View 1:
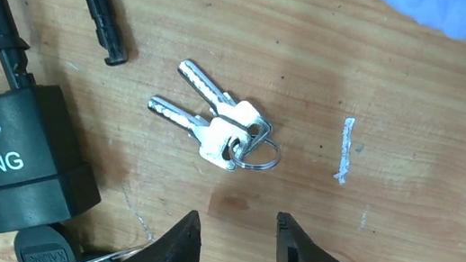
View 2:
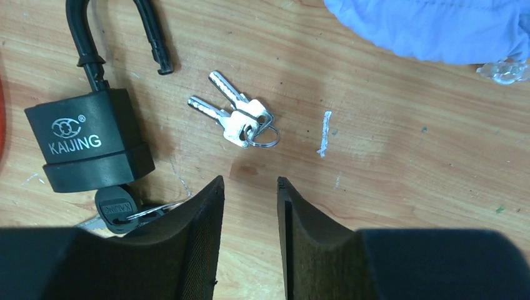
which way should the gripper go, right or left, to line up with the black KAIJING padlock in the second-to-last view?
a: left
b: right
a
